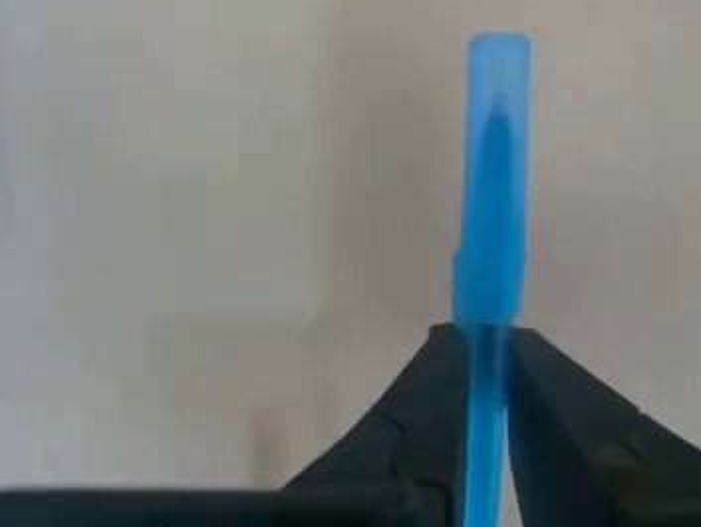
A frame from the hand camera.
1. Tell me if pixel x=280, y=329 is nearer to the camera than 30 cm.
yes
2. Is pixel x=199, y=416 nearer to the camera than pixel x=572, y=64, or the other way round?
pixel x=572, y=64
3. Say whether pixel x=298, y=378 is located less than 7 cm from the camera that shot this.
no
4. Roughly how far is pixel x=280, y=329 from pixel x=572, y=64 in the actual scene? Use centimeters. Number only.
8.3
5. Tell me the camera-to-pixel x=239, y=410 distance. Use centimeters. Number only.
14.8
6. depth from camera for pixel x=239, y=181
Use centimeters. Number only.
13.8
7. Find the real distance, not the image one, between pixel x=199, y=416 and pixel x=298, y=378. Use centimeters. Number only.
2.4
